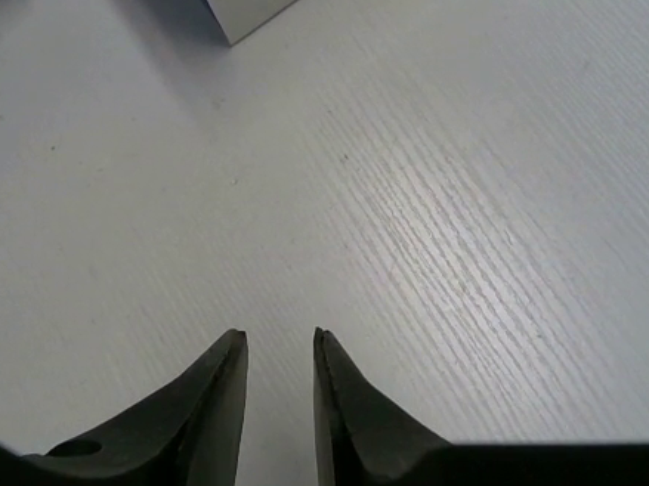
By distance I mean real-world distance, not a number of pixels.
From the spot at (255, 115), how far is the spot at (501, 423)? Reply in plain English.

Straight-line distance, the spot at (255, 115) to the spot at (501, 423): 18.2 cm.

distance from camera to the spot at (380, 183)? Use a full sentence.

From the viewpoint of this photo, the spot at (380, 183) is 27.2 cm away.

Find the distance between the spot at (80, 104) and the camera. Use a full sentence.

Seen from the camera, the spot at (80, 104) lies at a depth of 30.1 cm.

How much distance separates the camera from the spot at (623, 248)? Use a full sentence.

Relative to the camera, the spot at (623, 248) sits at a depth of 25.3 cm.

How far off is the spot at (255, 115) from whoever took this picture? Use a full sentence.

Looking through the camera, the spot at (255, 115) is about 28.7 cm away.

Depth of the spot at (45, 194) from the viewer? Use a full sentence.

The camera's distance to the spot at (45, 194) comes out to 29.2 cm.

Relative to the camera, is the spot at (501, 423) farther off than the spot at (204, 483)?

yes

